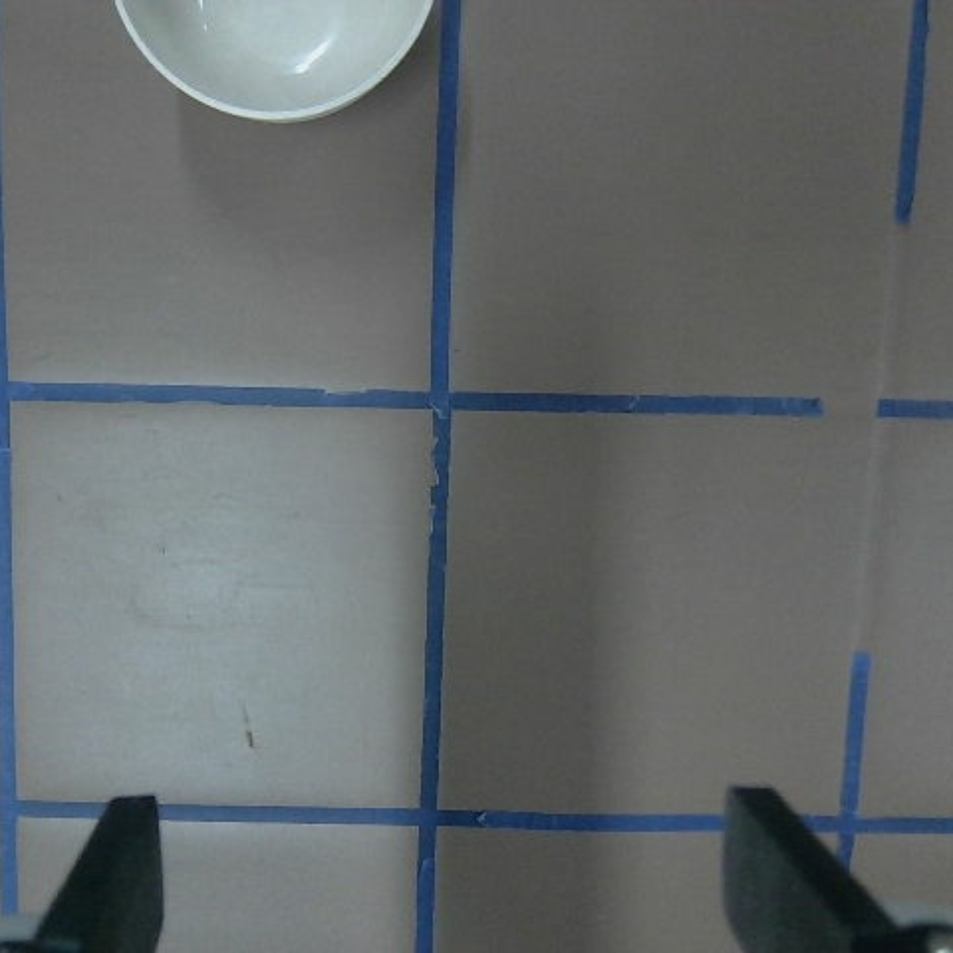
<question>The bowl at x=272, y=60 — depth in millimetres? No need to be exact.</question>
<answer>Approximately 476 mm</answer>
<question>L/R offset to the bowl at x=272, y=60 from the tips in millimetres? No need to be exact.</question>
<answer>Left by 62 mm</answer>
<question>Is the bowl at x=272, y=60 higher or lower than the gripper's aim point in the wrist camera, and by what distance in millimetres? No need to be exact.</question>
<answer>Up by 237 mm</answer>
